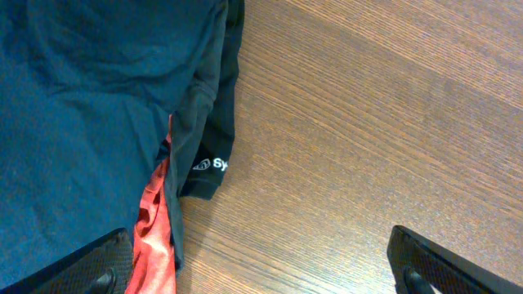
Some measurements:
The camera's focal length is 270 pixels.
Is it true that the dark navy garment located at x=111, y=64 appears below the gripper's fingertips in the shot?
no
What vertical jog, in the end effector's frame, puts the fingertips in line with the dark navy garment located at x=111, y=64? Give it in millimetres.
up by 39 millimeters
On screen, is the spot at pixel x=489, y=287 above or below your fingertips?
below
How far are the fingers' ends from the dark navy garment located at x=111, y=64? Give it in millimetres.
193 millimeters
